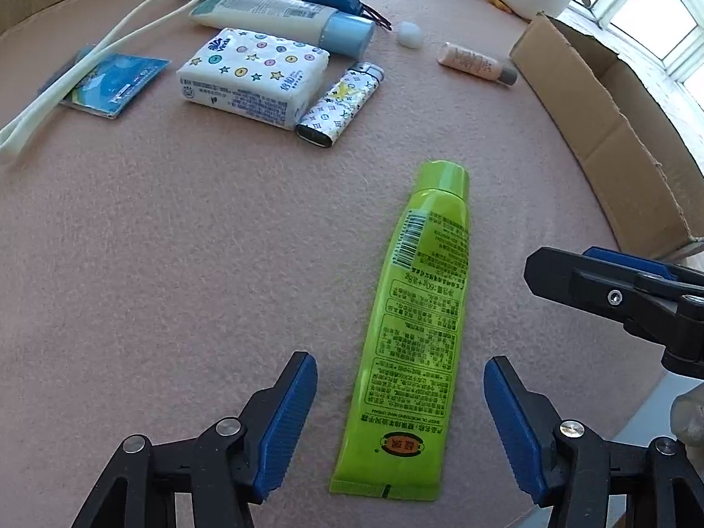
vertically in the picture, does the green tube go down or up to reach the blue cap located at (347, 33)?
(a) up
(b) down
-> a
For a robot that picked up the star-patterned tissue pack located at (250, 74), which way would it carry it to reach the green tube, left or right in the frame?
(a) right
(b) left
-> a
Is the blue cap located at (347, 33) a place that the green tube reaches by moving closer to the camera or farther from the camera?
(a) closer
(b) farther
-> b
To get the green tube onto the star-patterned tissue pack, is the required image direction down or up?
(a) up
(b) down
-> a
